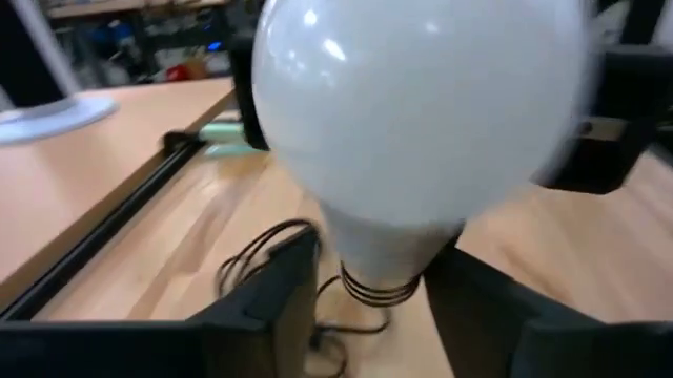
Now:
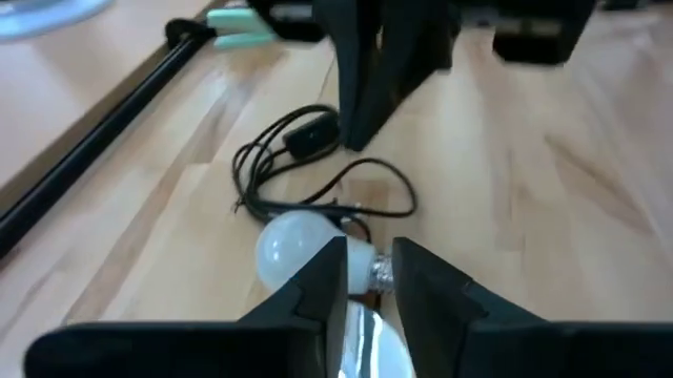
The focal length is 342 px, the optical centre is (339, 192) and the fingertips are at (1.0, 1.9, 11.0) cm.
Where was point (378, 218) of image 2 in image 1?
[351, 336]
